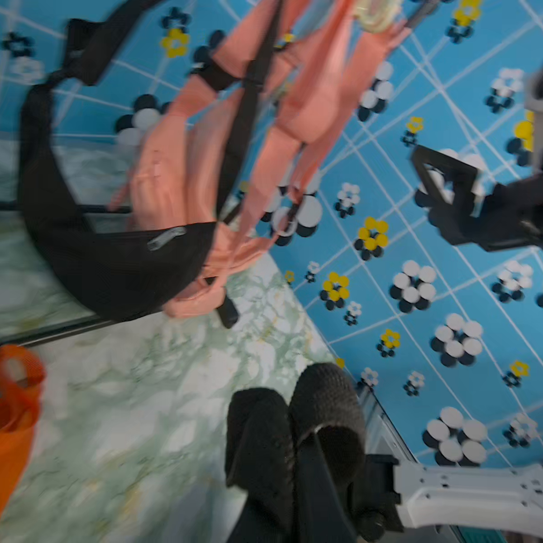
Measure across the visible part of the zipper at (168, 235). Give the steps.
Physical size ≈ 4.3 cm
Edges: (148, 248), (183, 226)
Size in pixels = √((183 − 148)² + (248 − 226)²) = 41 px
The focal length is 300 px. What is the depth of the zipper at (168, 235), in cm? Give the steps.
Depth = focal length × physical size / size in pixels = 300 × 4.3 / 41 = 31.5 cm
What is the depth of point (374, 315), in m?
0.769
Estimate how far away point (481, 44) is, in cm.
58.0
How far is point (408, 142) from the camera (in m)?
0.672
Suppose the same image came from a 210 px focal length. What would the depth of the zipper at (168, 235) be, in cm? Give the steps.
Depth = focal length × physical size / size in pixels = 210 × 4.3 / 41 = 22.0 cm
